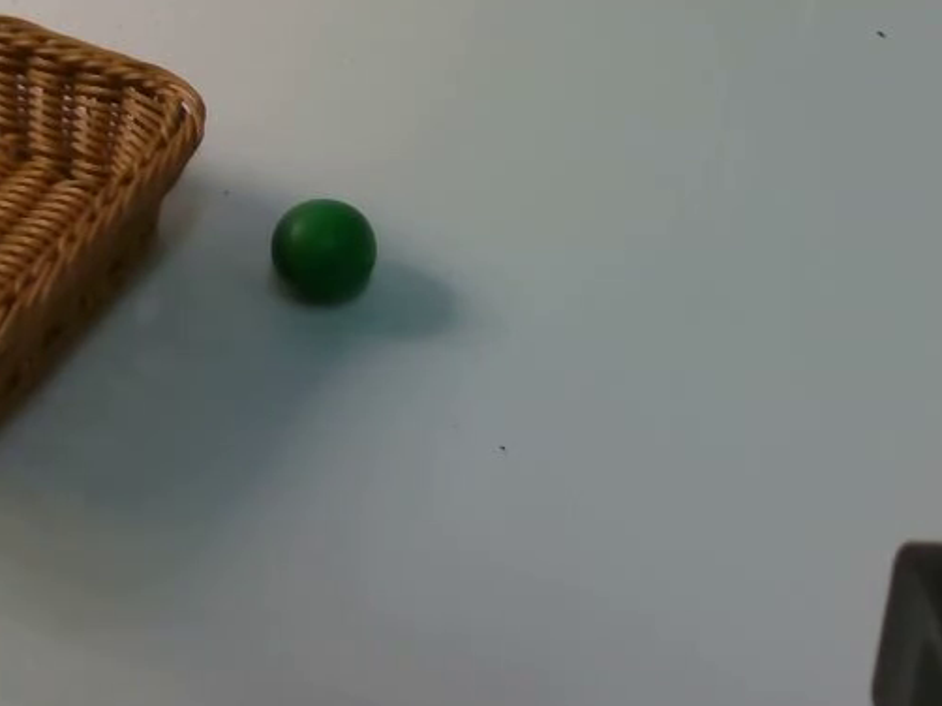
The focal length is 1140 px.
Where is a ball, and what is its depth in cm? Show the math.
Location: (323, 250)
Endpoints: (323, 199), (323, 305)
Size in pixels = 305 − 199 = 106 px
Physical size ≈ 4.5 cm
Distance = focal length × physical size ÷ size in pixels = 1140 × 4.5 ÷ 106 = 48.4 cm
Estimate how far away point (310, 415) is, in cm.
46.4
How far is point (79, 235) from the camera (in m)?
0.438
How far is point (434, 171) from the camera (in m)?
0.565
